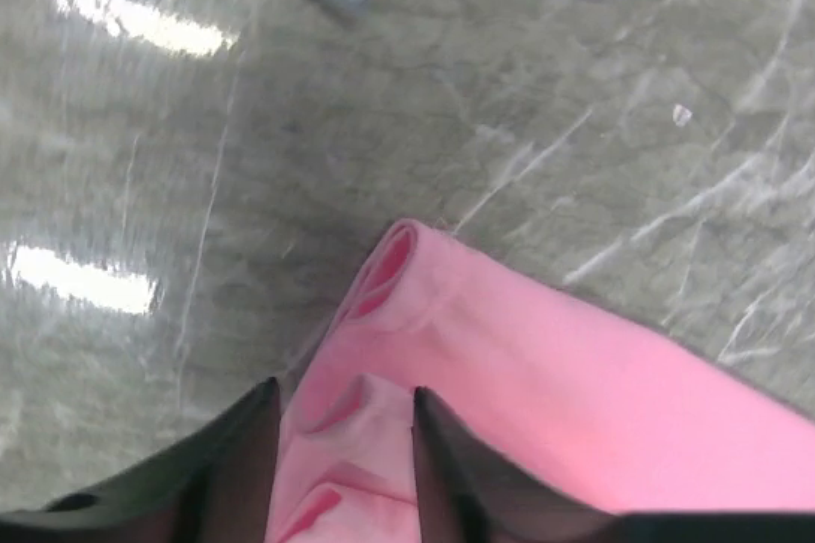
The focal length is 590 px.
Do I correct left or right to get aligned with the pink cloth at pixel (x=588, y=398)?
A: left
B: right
B: right
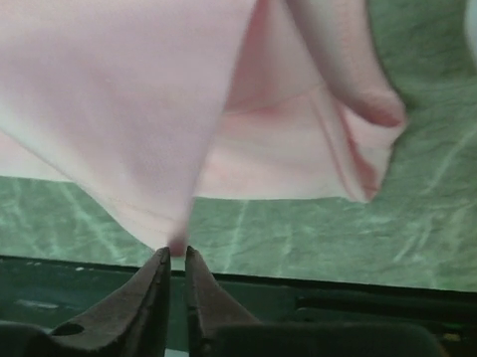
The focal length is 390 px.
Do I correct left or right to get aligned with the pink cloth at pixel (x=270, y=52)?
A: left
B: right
B: right
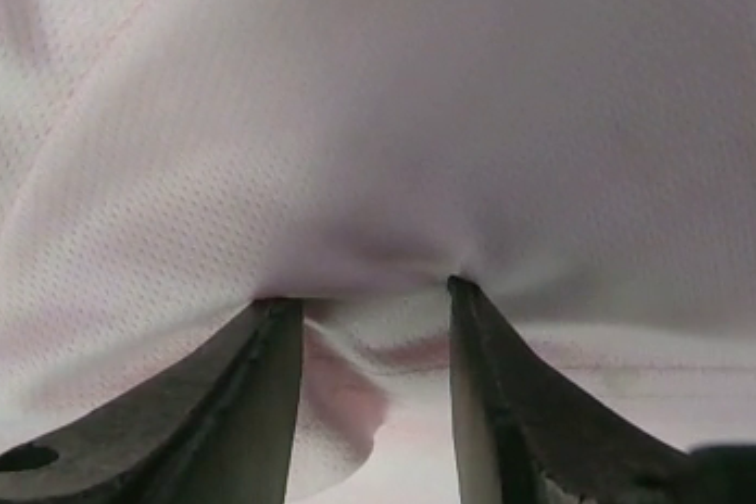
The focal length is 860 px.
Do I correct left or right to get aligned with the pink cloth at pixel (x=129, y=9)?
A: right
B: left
B: left
